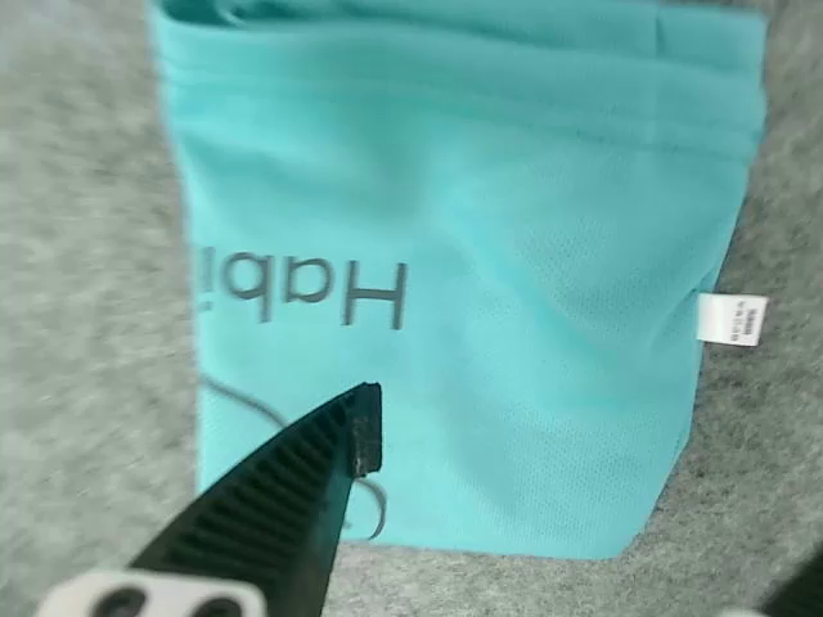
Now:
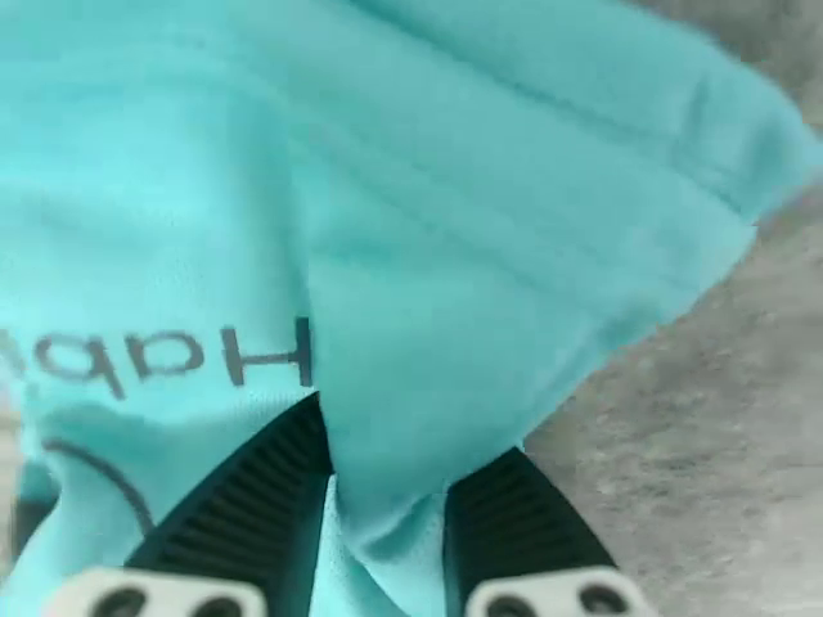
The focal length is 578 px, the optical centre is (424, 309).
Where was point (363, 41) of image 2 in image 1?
[445, 43]
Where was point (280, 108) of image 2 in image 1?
[396, 98]
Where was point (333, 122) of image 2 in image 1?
[430, 100]
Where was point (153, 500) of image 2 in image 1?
hidden
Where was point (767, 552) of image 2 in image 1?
out of view
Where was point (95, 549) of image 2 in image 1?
hidden
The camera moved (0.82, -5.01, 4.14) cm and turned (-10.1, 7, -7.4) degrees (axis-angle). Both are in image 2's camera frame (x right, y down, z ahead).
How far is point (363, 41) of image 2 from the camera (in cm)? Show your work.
In image 1: (445, 43)
Lens distortion: small
With the camera's turn undone = (445, 43) rotated by (10.1, -7, 7.4) degrees = (418, -92)
Parallax in y = -92 - 41 = -133 px
Pixels from centre = -92 - 309 = -401 px
Depth = (focal length * move down - pixels from centre * move ahead) / parallax = (578 * (-5.01) - (-401) * 4.14) / (-133) = (-2895.78 - (-1660.14)) / (-133) = -1235.64 / (-133) = 9.3 cm
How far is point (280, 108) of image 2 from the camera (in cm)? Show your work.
In image 1: (396, 98)
Lens distortion: small
With the camera's turn undone = (396, 98) rotated by (10.1, -7, 7.4) degrees = (356, -37)
Parallax in y = -37 - 108 = -145 px
Pixels from centre = -37 - 309 = -346 px
Depth = (focal length * move down - pixels from centre * move ahead) / parallax = (578 * (-5.01) - (-346) * 4.14) / (-145) = (-2895.78 - (-1432.44)) / (-145) = -1463.34 / (-145) = 10.1 cm
